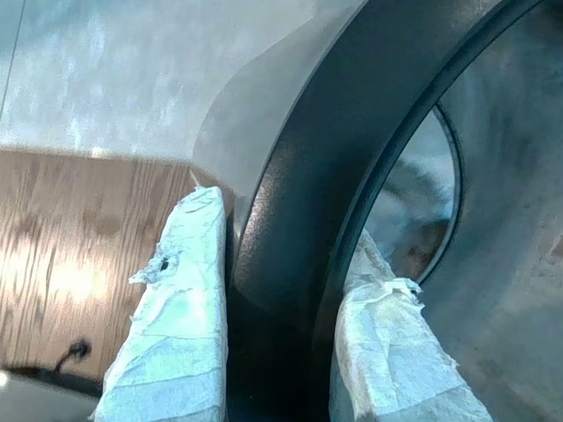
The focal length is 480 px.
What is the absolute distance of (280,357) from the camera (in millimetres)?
109

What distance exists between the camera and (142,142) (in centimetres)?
87.1

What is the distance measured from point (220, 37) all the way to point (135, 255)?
42.8 cm

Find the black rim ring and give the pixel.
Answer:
[300, 210]

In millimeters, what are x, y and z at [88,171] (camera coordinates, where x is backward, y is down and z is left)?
(-876, -74, 368)

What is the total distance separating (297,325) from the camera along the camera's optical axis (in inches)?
4.23

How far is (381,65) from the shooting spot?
0.10 meters

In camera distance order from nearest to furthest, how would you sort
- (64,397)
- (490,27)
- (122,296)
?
(490,27) → (64,397) → (122,296)

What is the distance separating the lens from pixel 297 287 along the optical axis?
106mm

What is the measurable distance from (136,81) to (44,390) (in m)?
0.58

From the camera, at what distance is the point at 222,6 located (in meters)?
0.90

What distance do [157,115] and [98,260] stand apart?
29.1 centimetres

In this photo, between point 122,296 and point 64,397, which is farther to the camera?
point 122,296

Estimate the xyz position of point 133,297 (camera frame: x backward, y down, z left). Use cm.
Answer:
(-82.7, 15.5, 26.7)

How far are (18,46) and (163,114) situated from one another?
371 mm

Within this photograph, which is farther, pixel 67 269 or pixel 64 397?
pixel 67 269

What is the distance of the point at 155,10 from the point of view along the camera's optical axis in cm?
91.5

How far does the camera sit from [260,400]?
0.359 feet
